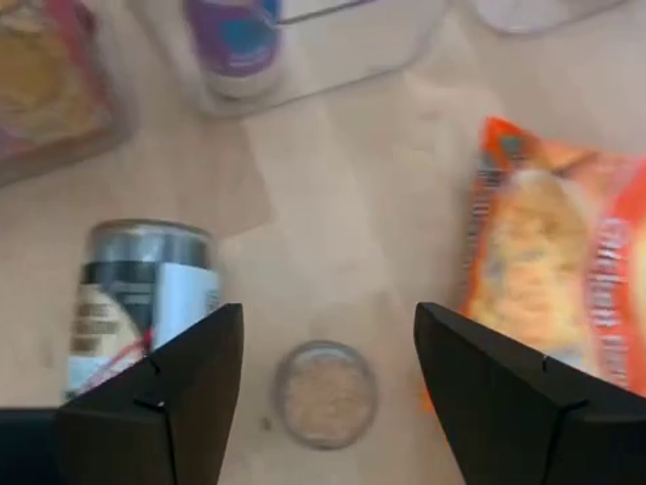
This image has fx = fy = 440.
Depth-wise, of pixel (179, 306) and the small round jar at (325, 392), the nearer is pixel (179, 306).
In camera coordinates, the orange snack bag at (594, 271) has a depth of 18.3 centimeters.
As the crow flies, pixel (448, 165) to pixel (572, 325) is 9.8 centimeters.
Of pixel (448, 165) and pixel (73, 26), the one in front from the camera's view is pixel (73, 26).
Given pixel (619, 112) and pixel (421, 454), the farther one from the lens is pixel (619, 112).
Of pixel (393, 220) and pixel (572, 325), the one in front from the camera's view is pixel (572, 325).
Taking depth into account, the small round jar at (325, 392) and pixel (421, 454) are 5.1 centimeters apart.
